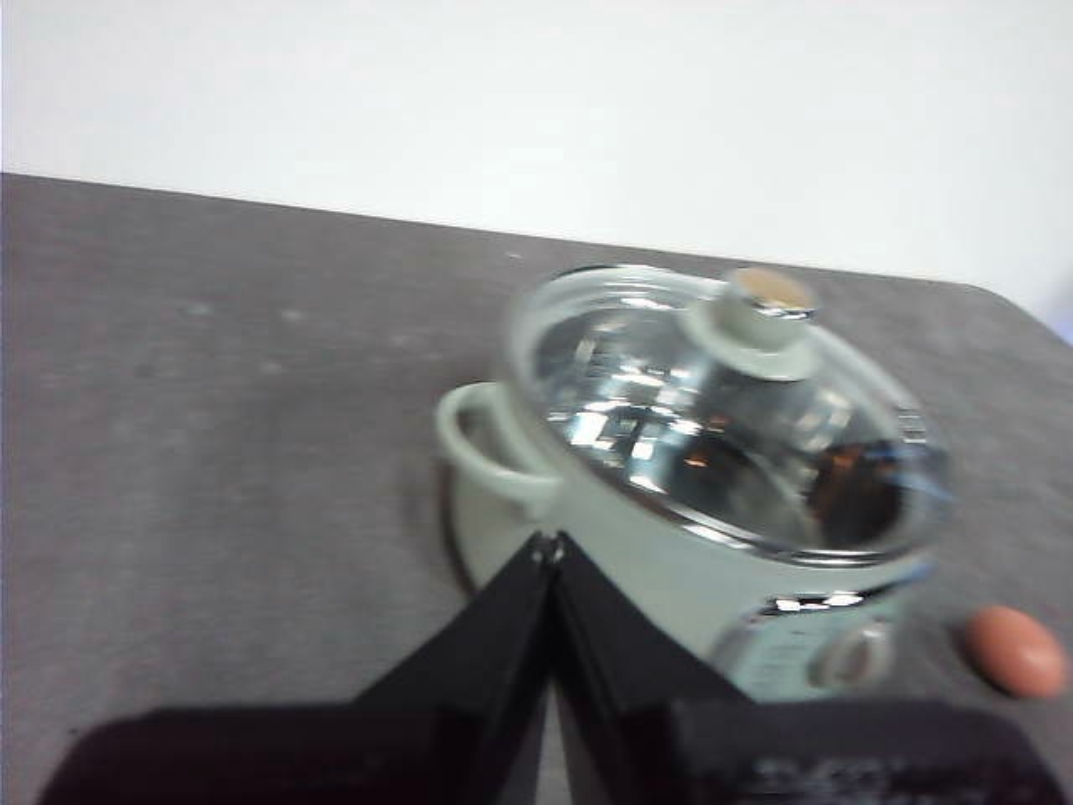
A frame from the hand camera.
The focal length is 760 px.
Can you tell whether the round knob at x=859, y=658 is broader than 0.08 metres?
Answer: nope
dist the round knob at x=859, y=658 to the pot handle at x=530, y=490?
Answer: roughly 0.157 metres
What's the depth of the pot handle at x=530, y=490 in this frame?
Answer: roughly 0.318 metres
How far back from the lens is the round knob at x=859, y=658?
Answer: roughly 0.324 metres
